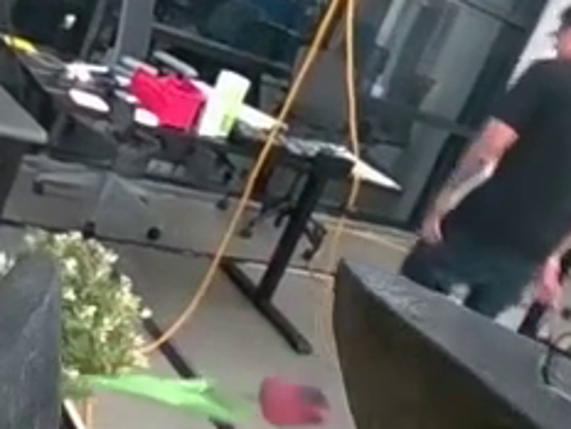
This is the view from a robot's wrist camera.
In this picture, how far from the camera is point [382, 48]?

About 16.2 ft

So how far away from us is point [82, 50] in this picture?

About 11.9 ft

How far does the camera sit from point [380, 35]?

About 16.0 ft

